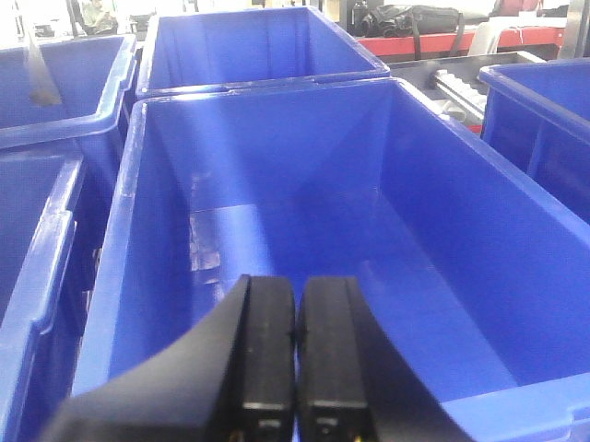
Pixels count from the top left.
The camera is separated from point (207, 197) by 64.4 cm.
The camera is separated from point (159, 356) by 8.1 cm.
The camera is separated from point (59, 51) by 74.5 cm.
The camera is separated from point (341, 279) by 11.9 cm.
